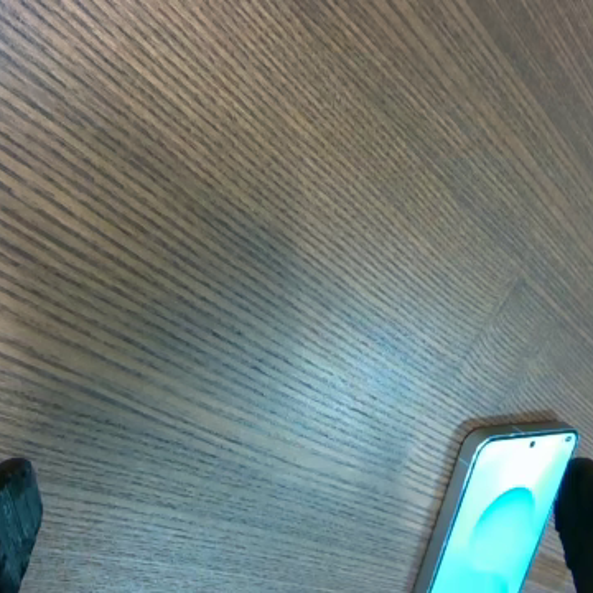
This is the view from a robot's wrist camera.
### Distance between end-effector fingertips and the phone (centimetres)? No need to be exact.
15 cm

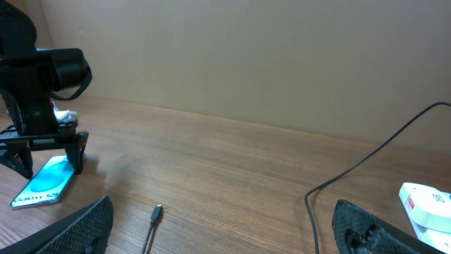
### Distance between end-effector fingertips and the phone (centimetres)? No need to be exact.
41 cm

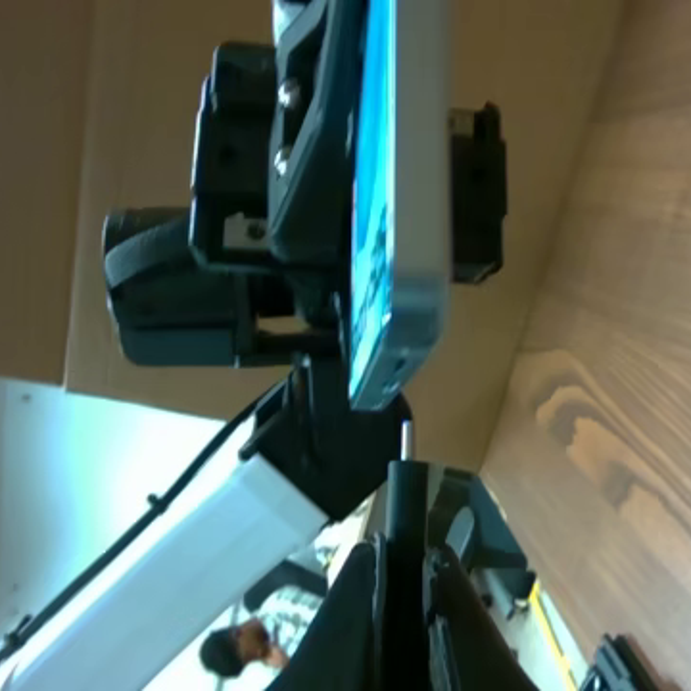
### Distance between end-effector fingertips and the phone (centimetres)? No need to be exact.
6 cm

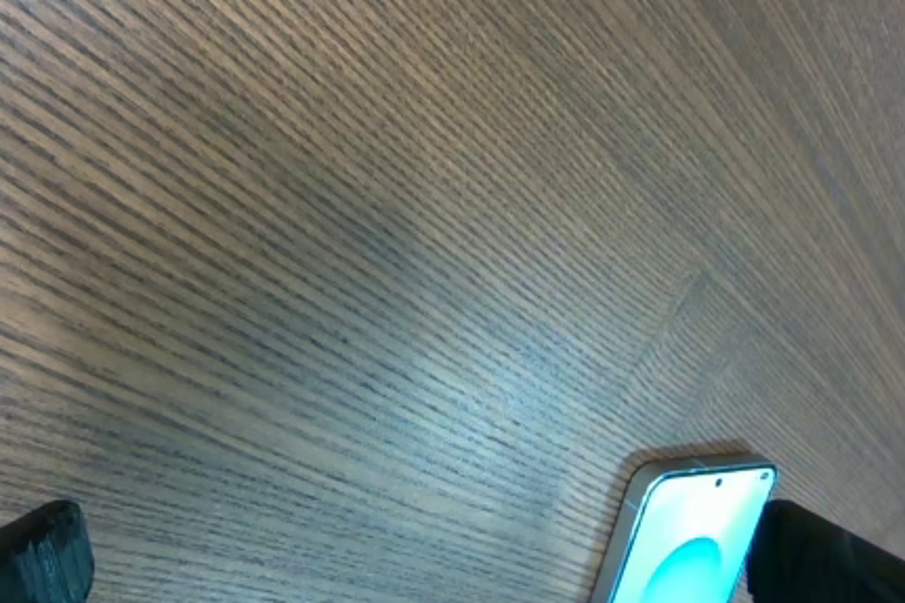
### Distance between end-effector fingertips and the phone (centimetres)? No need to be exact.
15 cm

